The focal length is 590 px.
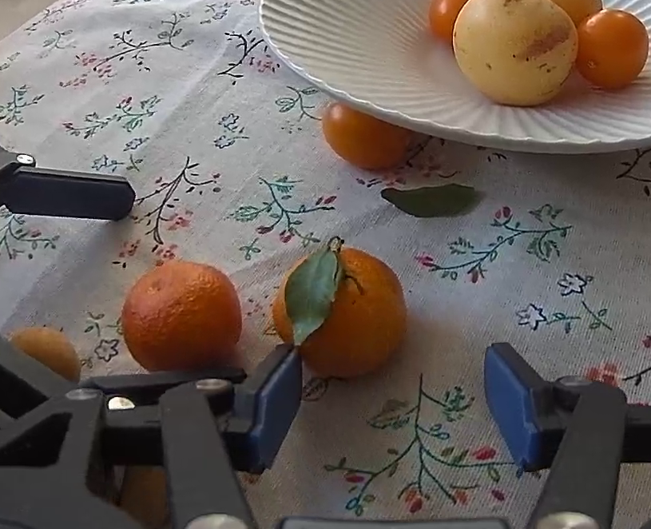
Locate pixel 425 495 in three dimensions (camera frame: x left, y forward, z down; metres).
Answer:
(-0.025, 0.146, 0.061)

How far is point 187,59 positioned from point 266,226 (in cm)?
14.1

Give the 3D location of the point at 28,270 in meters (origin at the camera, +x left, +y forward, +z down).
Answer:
(0.124, 0.226, 0.004)

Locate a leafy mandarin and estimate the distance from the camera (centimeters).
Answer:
[344, 313], 15.0 centimeters

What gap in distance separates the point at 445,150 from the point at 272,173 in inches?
2.79

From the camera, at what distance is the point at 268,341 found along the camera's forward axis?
0.189 meters

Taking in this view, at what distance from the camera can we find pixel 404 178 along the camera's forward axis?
228 millimetres

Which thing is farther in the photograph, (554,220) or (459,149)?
(459,149)

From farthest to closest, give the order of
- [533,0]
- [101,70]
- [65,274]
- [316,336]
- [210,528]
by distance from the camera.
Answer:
[101,70] > [65,274] > [533,0] > [316,336] > [210,528]

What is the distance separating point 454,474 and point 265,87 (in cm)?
20.4

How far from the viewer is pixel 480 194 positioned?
216 mm

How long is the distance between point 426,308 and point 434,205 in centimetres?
4.6

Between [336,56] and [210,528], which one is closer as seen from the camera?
[210,528]

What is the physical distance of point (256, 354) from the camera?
0.187 meters

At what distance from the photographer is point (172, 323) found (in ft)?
0.549

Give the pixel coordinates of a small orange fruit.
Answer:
(46,353)

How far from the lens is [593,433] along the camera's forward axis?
0.079m

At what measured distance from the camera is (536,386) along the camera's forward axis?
106mm

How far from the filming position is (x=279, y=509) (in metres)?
0.154
